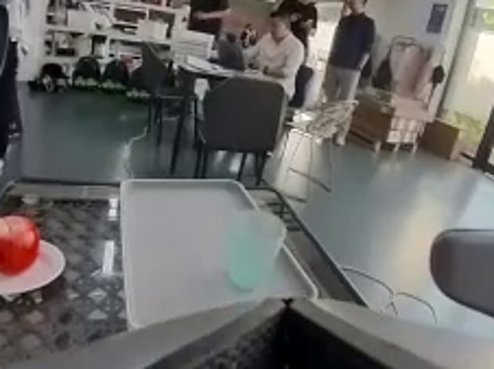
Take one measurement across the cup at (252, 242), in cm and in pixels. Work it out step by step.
True size ≈ 12.0 cm
Edges: (235, 287), (265, 212)
Size in the image = sqrt((265 - 235)^2 + (287 - 212)^2) = 81 px
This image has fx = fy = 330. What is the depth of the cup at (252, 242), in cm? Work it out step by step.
Distance = focal length * true size / size in the image = 330 * 12.0 / 81 = 48.9 cm
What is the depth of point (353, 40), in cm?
335.0
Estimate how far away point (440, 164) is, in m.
3.956
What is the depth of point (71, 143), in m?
2.296
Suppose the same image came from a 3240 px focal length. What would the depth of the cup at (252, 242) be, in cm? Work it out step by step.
Distance = focal length * true size / size in the image = 3240 * 12.0 / 81 = 480.0 cm
